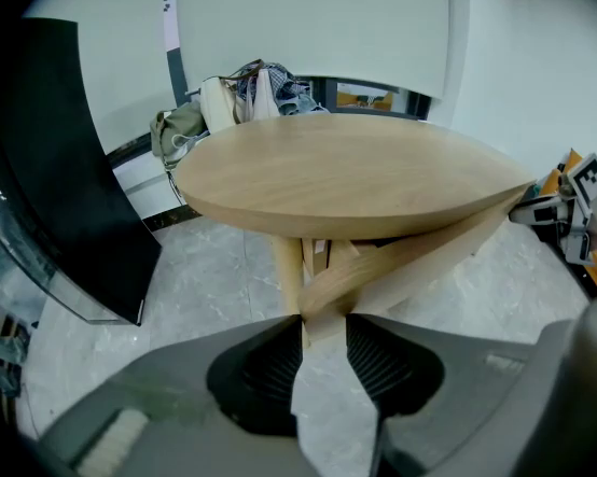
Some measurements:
How far into the scene is the surface at (248, 296), counting from the camera? No need to be exact. Reply in plain English.
Close to 0.52 m.
What's the front-to-back distance from the surface at (446, 173) to the surface at (296, 131), relative to the camera? No need to be exact. Reply in plain English.
0.08 m more distance.
What's the distance from my viewpoint to the surface at (454, 296)? No need to be exact. Reply in plain English.
It's 0.41 m away.
